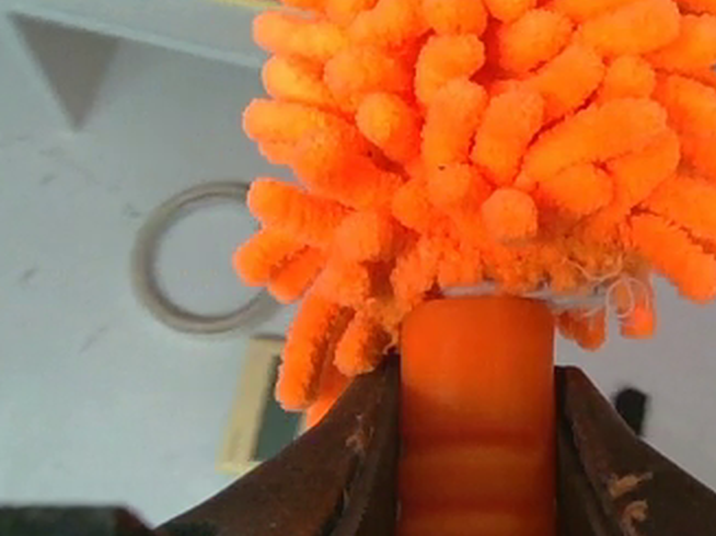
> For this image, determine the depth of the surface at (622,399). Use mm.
484 mm
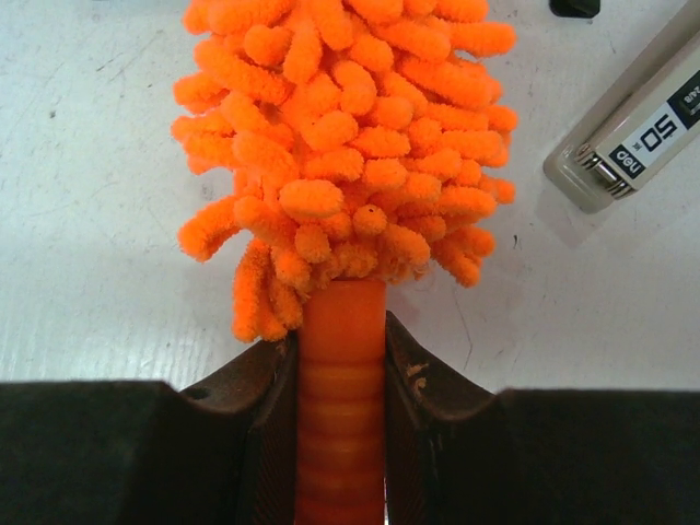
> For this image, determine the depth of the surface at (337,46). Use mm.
102 mm
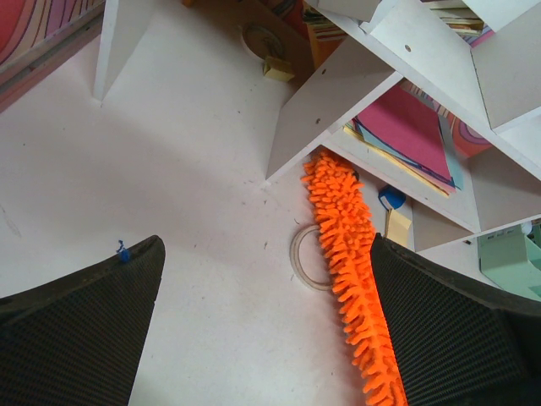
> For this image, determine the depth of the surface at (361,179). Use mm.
603 mm
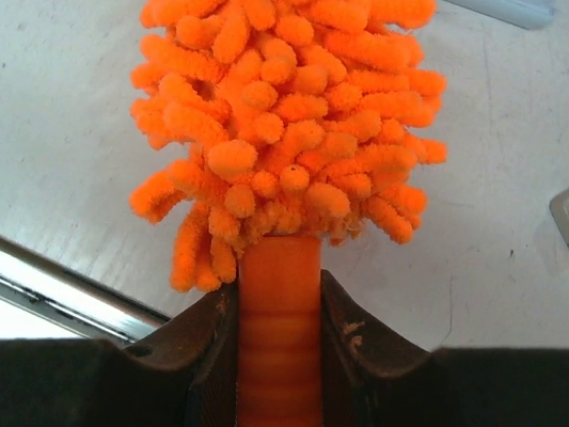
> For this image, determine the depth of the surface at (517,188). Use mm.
219 mm
